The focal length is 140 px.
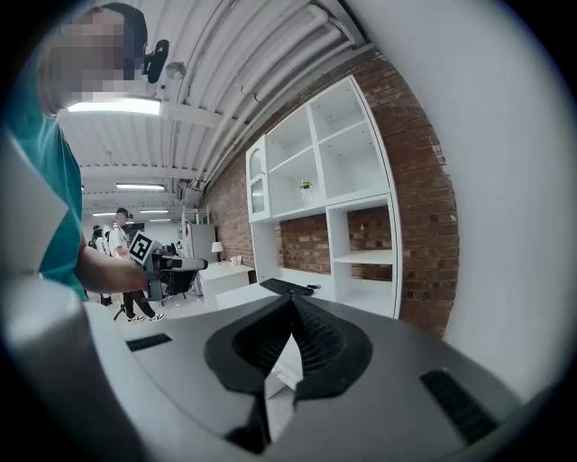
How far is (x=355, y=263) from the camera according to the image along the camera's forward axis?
816 millimetres

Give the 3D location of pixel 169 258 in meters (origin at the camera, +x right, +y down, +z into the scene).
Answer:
(-0.283, 0.066, 0.248)

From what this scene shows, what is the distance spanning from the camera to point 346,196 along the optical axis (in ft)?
1.764

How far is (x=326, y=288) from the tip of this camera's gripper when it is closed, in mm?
838

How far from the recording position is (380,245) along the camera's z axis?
0.710m

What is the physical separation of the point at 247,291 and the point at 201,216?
3202mm

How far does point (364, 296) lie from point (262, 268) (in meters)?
0.798

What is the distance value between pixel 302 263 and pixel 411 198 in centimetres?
89.9

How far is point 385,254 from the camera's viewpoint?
53.2cm

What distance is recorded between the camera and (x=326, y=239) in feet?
3.165

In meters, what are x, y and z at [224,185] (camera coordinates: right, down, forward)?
(-1.304, -0.852, 2.392)

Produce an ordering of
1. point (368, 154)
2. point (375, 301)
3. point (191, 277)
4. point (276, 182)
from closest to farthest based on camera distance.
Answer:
point (191, 277) → point (375, 301) → point (368, 154) → point (276, 182)

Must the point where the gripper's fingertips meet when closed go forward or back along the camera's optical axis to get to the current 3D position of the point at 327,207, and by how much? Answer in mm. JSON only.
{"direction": "forward", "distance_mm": 500}

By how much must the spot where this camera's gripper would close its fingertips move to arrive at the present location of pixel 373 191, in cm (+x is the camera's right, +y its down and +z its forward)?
(31.5, -19.7, 35.5)

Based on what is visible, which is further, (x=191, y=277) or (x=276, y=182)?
(x=276, y=182)

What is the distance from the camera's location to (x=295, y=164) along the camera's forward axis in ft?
2.671

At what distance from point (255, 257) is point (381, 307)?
925 mm

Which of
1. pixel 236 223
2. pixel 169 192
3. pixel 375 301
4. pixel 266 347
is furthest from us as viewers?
pixel 169 192

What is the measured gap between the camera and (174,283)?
0.258m

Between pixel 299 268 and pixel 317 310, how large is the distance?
1.114m

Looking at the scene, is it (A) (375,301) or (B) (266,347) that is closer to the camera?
(B) (266,347)

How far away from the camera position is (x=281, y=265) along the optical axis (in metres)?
1.325

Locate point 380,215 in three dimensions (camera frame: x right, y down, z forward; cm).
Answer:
(50.3, -8.4, 70.2)

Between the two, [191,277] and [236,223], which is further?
[236,223]

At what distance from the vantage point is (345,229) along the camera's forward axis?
0.726m

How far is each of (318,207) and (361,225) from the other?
336 mm

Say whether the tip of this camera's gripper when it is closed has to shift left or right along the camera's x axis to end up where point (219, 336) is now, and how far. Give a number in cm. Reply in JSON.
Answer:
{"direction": "left", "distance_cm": 2.6}
